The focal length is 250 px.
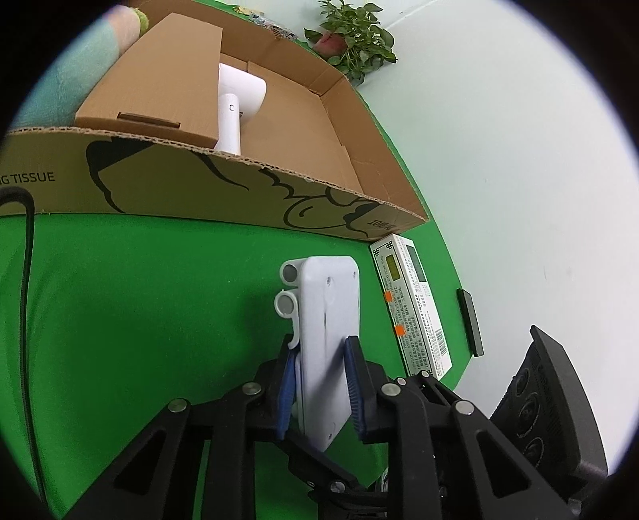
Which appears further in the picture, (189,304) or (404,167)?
(404,167)

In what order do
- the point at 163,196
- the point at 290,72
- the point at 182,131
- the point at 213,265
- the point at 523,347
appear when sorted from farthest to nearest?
1. the point at 523,347
2. the point at 290,72
3. the point at 213,265
4. the point at 163,196
5. the point at 182,131

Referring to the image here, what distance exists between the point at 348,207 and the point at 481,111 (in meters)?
0.721

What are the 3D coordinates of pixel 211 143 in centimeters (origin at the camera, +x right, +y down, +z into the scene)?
(-5.4, -6.5, 9.9)

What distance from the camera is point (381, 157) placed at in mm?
309

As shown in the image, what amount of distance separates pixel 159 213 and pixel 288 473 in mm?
188

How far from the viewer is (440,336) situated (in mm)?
267

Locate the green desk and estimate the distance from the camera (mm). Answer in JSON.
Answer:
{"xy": [139, 320], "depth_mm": 106}

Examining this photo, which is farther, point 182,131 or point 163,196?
point 163,196

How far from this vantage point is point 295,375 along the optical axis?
0.104 m

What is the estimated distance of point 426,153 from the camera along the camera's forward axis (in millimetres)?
656

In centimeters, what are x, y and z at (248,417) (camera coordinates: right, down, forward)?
(-2.3, 4.6, 6.7)

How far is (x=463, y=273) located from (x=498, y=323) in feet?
0.561

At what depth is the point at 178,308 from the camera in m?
0.125

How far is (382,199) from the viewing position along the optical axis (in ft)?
1.002

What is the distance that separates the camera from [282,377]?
87mm

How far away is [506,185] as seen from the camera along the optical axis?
1.601ft

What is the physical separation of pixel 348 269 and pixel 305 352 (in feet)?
0.172
